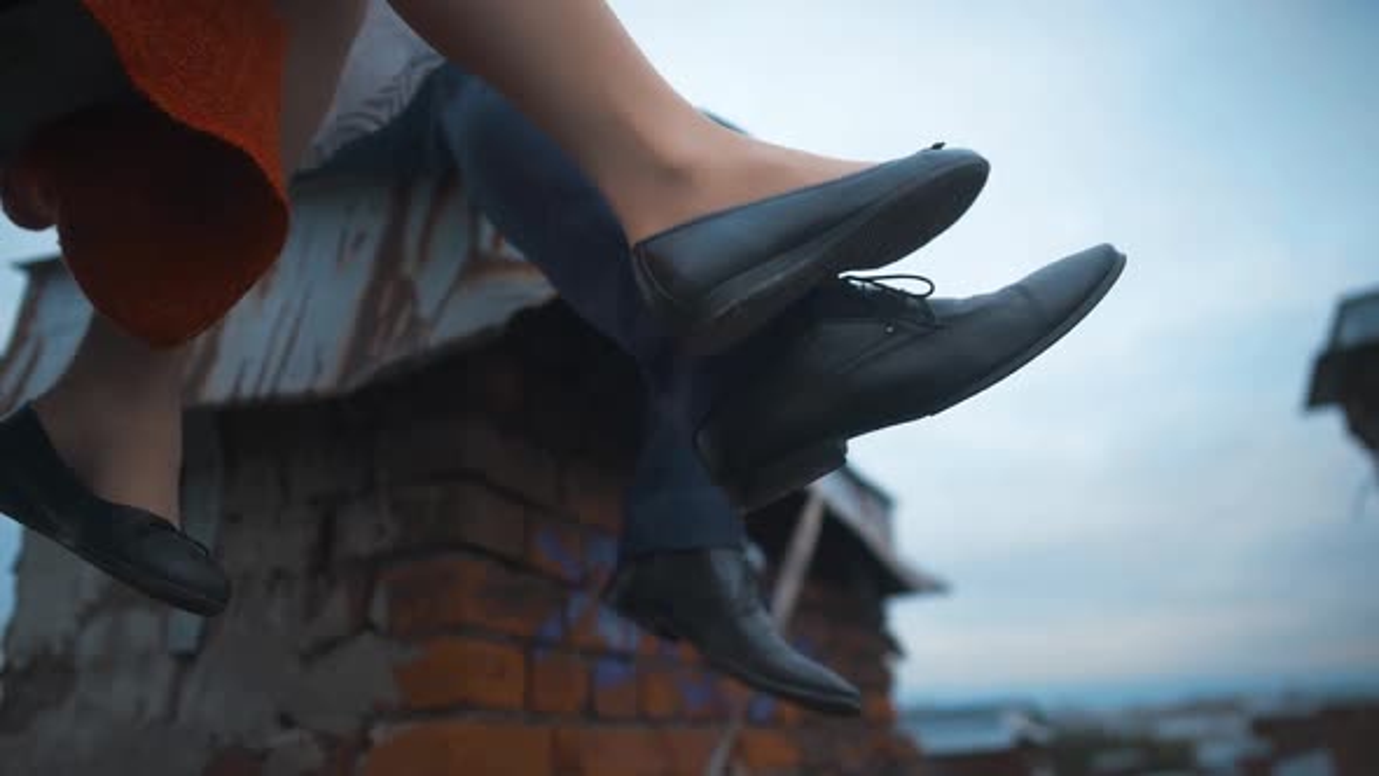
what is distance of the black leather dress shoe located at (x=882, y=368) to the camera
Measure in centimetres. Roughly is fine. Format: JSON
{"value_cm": 76}
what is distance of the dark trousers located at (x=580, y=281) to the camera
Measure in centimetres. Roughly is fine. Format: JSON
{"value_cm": 88}
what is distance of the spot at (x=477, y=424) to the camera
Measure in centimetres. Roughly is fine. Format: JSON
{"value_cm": 117}
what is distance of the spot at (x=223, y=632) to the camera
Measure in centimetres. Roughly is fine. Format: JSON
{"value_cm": 114}
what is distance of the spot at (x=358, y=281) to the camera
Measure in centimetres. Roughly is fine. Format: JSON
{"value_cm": 113}
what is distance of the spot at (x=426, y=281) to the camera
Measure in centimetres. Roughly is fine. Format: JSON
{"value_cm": 110}
